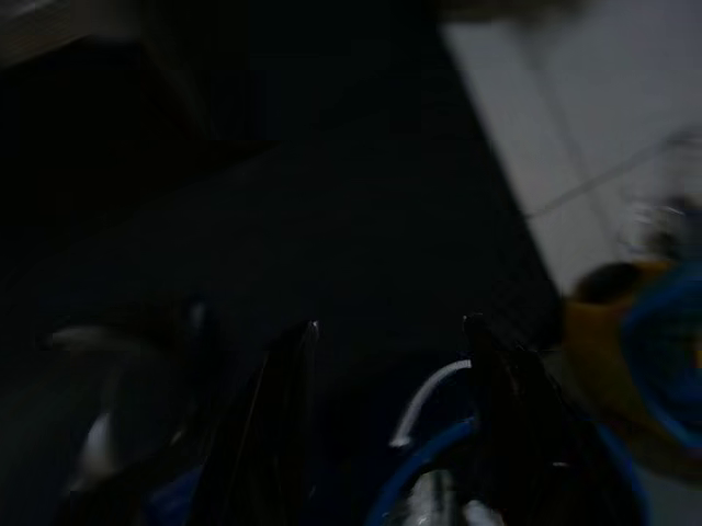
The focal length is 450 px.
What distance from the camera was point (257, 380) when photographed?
0.290 ft

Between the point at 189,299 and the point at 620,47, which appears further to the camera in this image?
the point at 620,47

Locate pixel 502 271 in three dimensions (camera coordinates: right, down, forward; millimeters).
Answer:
(231, 20, 682)

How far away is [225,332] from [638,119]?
774 millimetres

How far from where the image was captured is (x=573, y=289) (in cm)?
70.8

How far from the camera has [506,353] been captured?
96 millimetres

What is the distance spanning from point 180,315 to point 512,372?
1.732 feet

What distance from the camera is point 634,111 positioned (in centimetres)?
77.8

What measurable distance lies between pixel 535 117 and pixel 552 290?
0.28m

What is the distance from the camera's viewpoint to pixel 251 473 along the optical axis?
7.2cm

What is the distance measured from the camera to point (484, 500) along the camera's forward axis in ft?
1.55

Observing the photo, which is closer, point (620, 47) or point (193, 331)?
point (193, 331)

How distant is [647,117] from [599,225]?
0.776 feet

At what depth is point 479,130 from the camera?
26.72 inches

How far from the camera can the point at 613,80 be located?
2.558ft

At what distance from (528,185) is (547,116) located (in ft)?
0.41

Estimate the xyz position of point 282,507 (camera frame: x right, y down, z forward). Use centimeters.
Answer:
(-1.2, 4.1, 7.3)

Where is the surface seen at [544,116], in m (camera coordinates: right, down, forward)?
(0.311, -0.229, 0.717)

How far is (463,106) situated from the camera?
2.209 feet

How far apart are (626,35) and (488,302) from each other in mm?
571
